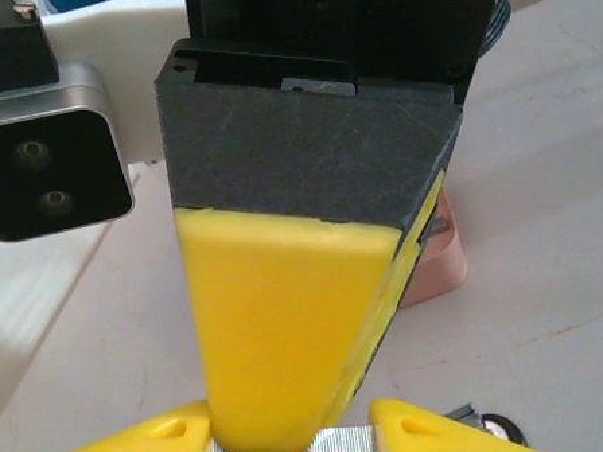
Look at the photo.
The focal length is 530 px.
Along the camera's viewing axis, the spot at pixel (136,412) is 46.6 cm out.
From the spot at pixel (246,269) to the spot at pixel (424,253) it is 29.9 cm.
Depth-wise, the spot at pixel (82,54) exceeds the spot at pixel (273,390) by 5.6 cm.
